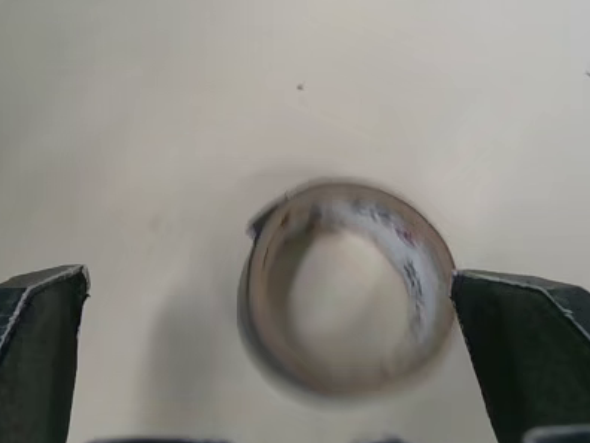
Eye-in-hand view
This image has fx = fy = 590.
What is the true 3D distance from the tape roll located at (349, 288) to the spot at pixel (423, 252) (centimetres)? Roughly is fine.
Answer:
2 centimeters
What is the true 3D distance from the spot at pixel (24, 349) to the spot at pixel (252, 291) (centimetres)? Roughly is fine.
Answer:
6 centimeters
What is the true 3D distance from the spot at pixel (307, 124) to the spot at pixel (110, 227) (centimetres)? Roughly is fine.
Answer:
6 centimeters
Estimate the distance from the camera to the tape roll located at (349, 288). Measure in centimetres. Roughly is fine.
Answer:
15 centimeters
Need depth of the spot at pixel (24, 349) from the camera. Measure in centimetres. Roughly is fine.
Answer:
7 centimeters
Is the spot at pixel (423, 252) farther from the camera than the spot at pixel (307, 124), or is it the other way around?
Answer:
the spot at pixel (307, 124)
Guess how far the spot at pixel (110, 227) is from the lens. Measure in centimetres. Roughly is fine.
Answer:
14 centimeters
